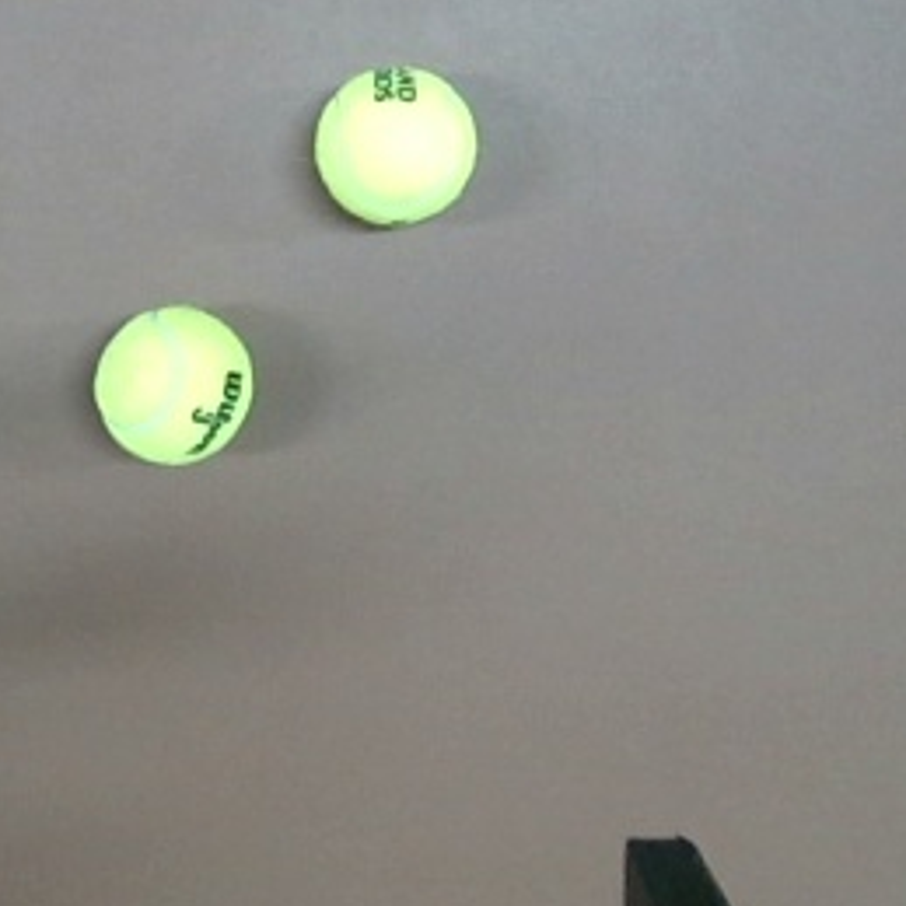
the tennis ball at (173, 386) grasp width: 6 cm
